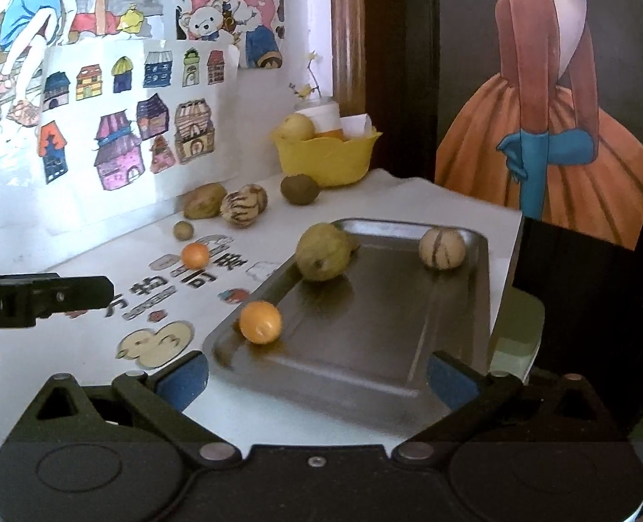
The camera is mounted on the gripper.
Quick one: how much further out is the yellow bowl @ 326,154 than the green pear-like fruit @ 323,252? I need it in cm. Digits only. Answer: 23.4
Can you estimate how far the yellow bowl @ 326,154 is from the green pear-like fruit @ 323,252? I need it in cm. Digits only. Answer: 28.7
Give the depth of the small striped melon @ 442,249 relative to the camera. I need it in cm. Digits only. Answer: 32.1
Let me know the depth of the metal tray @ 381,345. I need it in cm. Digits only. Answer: 25.3
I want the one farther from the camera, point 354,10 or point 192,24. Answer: point 354,10
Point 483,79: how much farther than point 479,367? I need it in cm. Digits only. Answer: 45.0
